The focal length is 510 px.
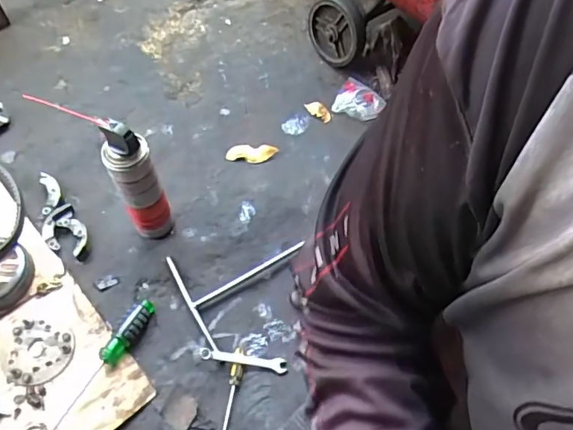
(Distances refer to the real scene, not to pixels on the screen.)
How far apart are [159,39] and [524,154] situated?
1045 mm

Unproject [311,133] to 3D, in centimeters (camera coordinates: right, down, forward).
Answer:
(4.9, -15.8, 99.6)

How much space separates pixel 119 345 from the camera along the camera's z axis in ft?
2.498

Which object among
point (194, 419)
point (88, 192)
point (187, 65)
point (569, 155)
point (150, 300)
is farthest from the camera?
point (187, 65)

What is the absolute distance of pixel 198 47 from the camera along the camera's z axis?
1090mm

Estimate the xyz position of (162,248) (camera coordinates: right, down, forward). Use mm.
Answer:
(-207, 55, 860)

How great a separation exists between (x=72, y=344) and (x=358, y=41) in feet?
2.416

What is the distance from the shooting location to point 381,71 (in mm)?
1039

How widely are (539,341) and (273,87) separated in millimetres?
915

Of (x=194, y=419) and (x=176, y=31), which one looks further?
(x=176, y=31)

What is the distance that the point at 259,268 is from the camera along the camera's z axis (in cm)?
84.7

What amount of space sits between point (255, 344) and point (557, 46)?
2.250ft

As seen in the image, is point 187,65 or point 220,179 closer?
point 220,179

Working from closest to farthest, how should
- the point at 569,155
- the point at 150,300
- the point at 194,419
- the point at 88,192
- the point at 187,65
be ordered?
the point at 569,155
the point at 194,419
the point at 150,300
the point at 88,192
the point at 187,65

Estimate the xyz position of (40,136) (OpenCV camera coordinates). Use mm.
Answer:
(-457, -146, 955)

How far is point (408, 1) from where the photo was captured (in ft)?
2.796

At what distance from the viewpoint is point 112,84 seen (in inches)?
40.38

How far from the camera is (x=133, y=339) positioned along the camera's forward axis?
0.778 meters

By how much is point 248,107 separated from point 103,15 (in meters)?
0.412

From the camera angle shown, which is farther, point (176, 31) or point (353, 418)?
point (176, 31)

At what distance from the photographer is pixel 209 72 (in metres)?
1.066

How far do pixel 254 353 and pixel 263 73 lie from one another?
1.917 ft

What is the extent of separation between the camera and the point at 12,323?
0.784 meters
